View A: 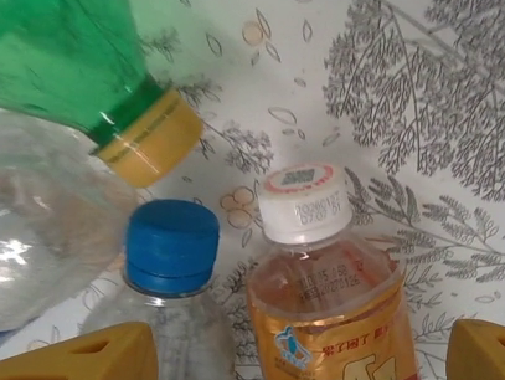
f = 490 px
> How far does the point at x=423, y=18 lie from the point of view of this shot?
The distance from the camera to the point at x=423, y=18 comes out to 17.3 centimeters.
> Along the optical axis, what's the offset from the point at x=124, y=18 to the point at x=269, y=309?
How much farther the point at x=269, y=309 is than the point at x=124, y=18 from the camera: 2.5 centimeters.
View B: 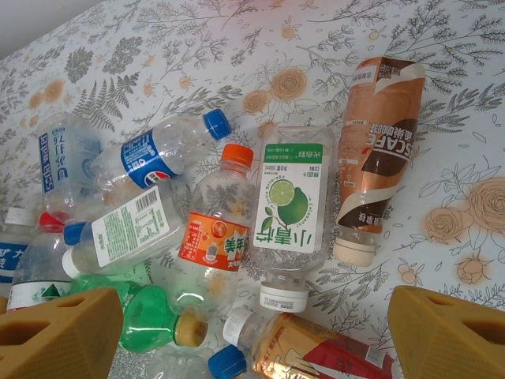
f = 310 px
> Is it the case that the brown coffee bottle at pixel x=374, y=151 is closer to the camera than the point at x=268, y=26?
Yes.
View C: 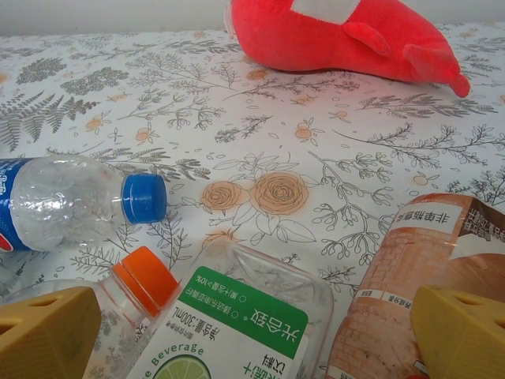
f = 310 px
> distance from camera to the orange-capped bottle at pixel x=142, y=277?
The picture puts the orange-capped bottle at pixel x=142, y=277 at a depth of 13.6 centimeters.
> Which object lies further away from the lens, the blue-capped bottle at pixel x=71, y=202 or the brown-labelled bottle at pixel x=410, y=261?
Given the blue-capped bottle at pixel x=71, y=202 and the brown-labelled bottle at pixel x=410, y=261, the farther one from the lens is the blue-capped bottle.
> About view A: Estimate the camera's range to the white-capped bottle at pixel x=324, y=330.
In camera coordinates, the white-capped bottle at pixel x=324, y=330 has a depth of 15.2 centimeters.
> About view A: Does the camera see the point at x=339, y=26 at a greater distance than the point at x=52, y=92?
Yes.
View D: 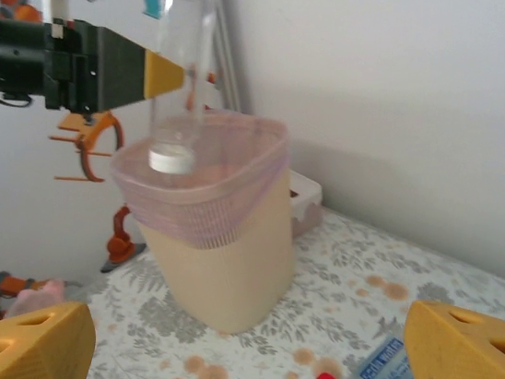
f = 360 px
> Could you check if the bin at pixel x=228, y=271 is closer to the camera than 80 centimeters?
Yes.
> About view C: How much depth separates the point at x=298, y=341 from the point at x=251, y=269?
Seen from the camera, the point at x=251, y=269 lies further off than the point at x=298, y=341 by about 3.6 centimeters.
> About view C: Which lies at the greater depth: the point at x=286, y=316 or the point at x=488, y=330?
For the point at x=286, y=316 versus the point at x=488, y=330, the deeper object is the point at x=286, y=316.
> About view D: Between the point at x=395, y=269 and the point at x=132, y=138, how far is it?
As the crow flies, the point at x=132, y=138 to the point at x=395, y=269 is 62.0 centimeters.
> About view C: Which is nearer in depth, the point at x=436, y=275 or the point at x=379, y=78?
When the point at x=436, y=275 and the point at x=379, y=78 are compared by distance to the camera, the closer is the point at x=436, y=275.
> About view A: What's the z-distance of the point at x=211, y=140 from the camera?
As far as I can tell, the point at x=211, y=140 is 18.6 centimeters from the camera.
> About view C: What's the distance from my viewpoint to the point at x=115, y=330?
The depth of the point at x=115, y=330 is 16.3 centimeters.
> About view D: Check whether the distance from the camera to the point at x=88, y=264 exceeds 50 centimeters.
Yes.
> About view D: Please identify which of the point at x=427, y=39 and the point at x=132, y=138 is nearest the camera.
When the point at x=427, y=39 and the point at x=132, y=138 are compared by distance to the camera, the closer is the point at x=427, y=39.
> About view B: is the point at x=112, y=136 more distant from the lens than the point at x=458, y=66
Yes.
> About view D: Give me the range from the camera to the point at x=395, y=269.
Seen from the camera, the point at x=395, y=269 lies at a depth of 68.0 centimeters.
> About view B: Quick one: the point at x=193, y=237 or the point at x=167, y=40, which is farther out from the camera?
Out of the point at x=167, y=40 and the point at x=193, y=237, the one further from the camera is the point at x=167, y=40.
